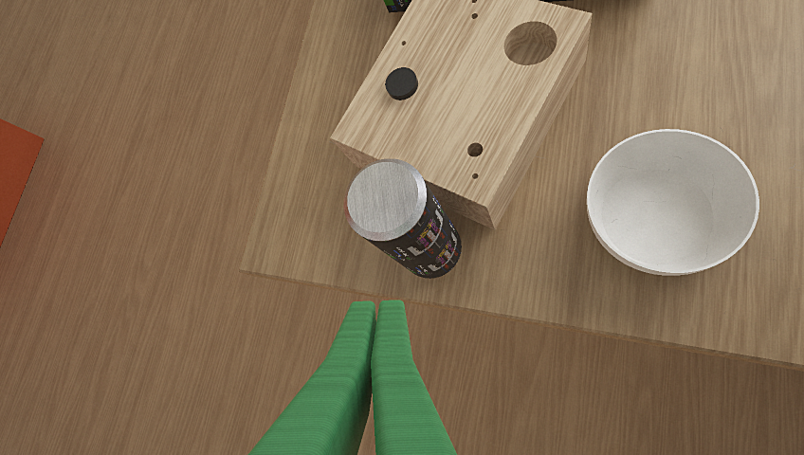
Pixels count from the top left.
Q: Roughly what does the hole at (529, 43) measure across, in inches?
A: 1.6in.
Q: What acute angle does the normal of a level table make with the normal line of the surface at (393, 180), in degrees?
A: 0°.
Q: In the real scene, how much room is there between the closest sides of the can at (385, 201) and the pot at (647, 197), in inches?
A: 3.9in.
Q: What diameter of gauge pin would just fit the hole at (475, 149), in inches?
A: 0.5in.
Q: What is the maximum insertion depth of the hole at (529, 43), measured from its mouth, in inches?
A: 1.1in.
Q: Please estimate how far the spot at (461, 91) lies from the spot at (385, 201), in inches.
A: 5.6in.
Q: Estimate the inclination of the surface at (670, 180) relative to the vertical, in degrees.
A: 90°.
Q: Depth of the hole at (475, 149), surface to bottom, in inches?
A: 0.8in.
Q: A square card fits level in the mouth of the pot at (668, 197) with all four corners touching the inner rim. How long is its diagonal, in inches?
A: 4.0in.
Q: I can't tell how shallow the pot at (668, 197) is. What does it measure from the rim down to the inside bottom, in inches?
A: 1.6in.
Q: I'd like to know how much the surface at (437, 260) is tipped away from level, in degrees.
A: 90°.
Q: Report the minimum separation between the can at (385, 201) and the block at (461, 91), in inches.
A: 0.5in.
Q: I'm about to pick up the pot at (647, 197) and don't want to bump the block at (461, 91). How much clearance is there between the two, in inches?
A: 2.1in.
